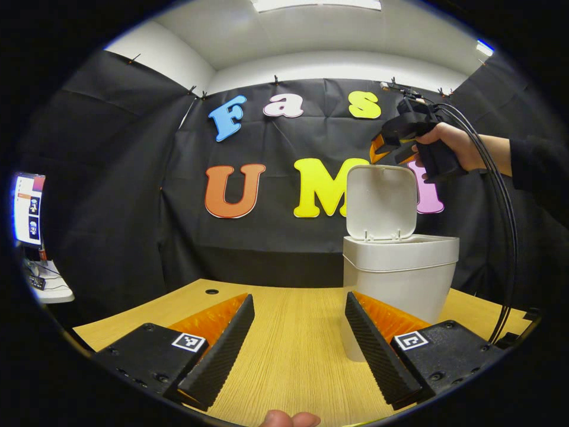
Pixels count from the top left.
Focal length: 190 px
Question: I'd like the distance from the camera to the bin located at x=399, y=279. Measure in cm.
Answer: The depth is 20.5 centimetres.

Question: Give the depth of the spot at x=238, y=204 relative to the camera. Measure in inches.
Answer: 32.0 inches.

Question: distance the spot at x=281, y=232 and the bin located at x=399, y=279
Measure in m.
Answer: Looks like 0.588 metres.

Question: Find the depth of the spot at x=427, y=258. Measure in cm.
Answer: The camera is 19.6 centimetres from the spot at x=427, y=258.

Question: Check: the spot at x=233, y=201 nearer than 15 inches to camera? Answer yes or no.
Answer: no

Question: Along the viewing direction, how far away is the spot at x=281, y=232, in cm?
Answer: Close to 76.8 centimetres.

